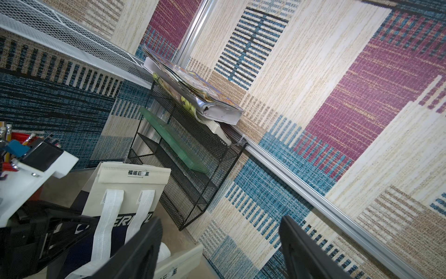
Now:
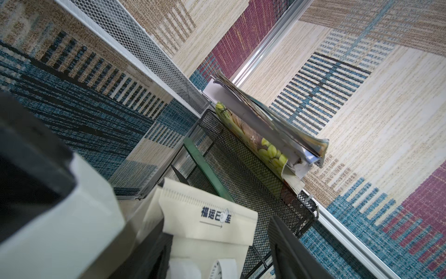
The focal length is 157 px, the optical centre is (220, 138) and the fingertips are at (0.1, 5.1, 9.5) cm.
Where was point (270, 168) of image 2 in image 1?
[197, 118]
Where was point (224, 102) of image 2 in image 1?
[157, 72]
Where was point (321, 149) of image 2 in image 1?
[204, 96]
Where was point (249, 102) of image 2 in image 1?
[164, 70]
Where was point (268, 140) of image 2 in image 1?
[184, 97]
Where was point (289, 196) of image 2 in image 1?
[217, 137]
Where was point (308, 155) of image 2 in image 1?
[199, 102]
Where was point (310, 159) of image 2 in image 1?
[200, 104]
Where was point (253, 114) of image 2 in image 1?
[170, 79]
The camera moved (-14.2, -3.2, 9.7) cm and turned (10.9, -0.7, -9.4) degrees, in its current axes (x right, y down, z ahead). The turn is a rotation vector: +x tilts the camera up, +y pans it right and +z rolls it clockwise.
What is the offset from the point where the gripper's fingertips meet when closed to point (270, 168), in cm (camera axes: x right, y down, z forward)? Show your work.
Match in image 1: (197, 118)
Lens distortion: small
Corrected for the turn = (197, 118) rotated by (-10.9, 0.7, 9.4) degrees = (200, 145)
Parallax in x = 200 - 270 = -70 px
Pixels from centre = 200 - 220 = -20 px
Depth = (focal length * move right - pixels from centre * move ahead) / parallax = (157 * (-14.2) - (-20) * 9.7) / (-70) = (-2229.4 - (-194)) / (-70) = -2035.4 / (-70) = 29.1 cm
Right of the camera ≈ 9.3 cm
Down from the camera ≈ 5.2 cm
From the fingertips = (right, down, depth) - fingertips = (9.3, 5.2, 29.1) - (0.1, 5.1, 9.5) = (9.2, 0.1, 19.6) cm
Would closing now pinch that exact spot? no
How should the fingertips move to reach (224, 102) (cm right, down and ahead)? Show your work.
Match in image 1: (157, 72)
Lens distortion: small
Corrected for the turn = (157, 72) rotated by (-10.9, 0.7, 9.4) degrees = (172, 97)
Parallax in x = 172 - 224 = -52 px
Pixels from centre = 172 - 220 = -48 px
Depth = (focal length * move right - pixels from centre * move ahead) / parallax = (157 * (-14.2) - (-48) * 9.7) / (-52) = (-2229.4 - (-465.6)) / (-52) = -1763.8 / (-52) = 33.9 cm
Right of the camera ≈ 0.8 cm
Down from the camera ≈ -7.2 cm
From the fingertips = (right, down, depth) - fingertips = (0.8, -7.2, 33.9) - (0.1, 5.1, 9.5) = (0.7, -12.3, 24.4) cm
Would closing now pinch that exact spot? no
